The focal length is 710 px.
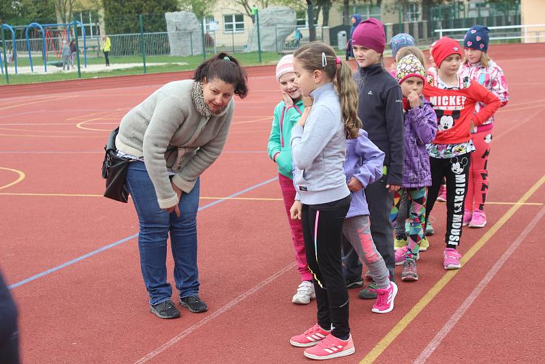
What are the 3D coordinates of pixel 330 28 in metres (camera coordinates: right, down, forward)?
(3.35, -8.94, 41.25)

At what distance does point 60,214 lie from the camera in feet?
26.7

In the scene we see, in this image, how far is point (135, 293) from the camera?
215 inches

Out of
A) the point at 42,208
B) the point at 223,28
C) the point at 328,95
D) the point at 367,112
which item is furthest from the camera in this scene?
the point at 223,28

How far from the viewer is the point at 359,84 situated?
4.91 meters

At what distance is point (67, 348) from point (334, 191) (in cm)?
198

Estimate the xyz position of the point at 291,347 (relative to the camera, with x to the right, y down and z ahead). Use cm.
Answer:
(12, 102, 436)

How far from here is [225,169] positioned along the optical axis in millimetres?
10383

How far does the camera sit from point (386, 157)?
4.88 metres

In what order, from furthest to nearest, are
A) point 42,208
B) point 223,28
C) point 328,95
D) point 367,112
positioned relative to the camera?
1. point 223,28
2. point 42,208
3. point 367,112
4. point 328,95

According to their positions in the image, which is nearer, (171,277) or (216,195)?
(171,277)

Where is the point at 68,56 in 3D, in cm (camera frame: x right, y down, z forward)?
(-997, -611, 3462)

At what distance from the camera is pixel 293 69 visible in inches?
169

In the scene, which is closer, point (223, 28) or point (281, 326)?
point (281, 326)

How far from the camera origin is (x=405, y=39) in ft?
20.3

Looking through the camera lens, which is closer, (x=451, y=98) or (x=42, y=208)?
(x=451, y=98)

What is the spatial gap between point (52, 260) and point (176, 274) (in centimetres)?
175

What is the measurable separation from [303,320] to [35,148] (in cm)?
1005

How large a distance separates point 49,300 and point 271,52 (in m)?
34.5

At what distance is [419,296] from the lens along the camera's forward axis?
5.09 metres

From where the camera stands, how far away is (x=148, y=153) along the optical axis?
4.55m

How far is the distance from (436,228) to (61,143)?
922 centimetres

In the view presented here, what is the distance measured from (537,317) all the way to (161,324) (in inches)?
97.5
